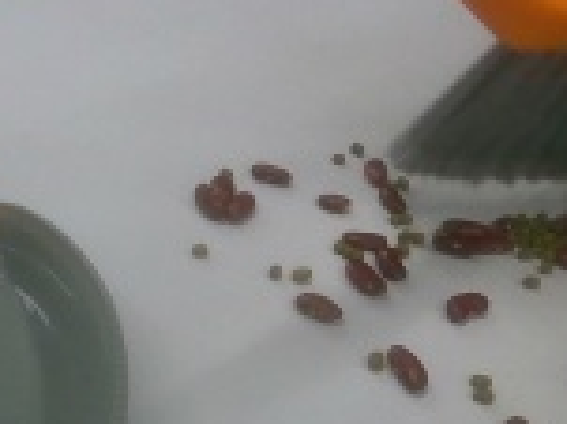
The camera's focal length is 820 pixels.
(1) Camera distance of the spot at 253,20, in inches? No need to be exact. Write numbers in words.
Solution: seventeen inches
(2) Work out how far the spot at 167,313 is from the camera's viewpoint. Give it in inches. No need to be exact. Write numbers in words.
Solution: nine inches
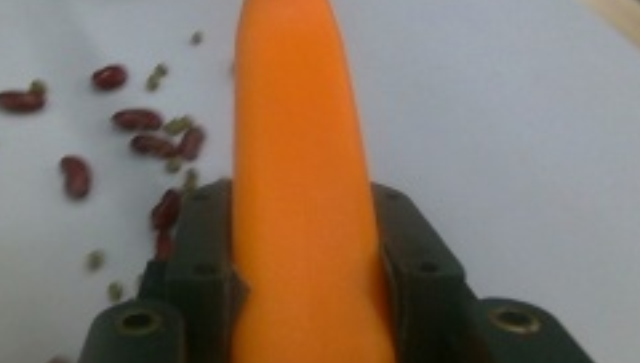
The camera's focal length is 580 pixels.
(3) Camera distance of the spot at 422,28, in inches? No need to be exact. Write numbers in words.
Solution: eleven inches
(4) Work out how far the spot at 417,182 is from the camera's viewpoint. Give it in inches. No need to be exact. Write numbers in words.
Solution: nine inches
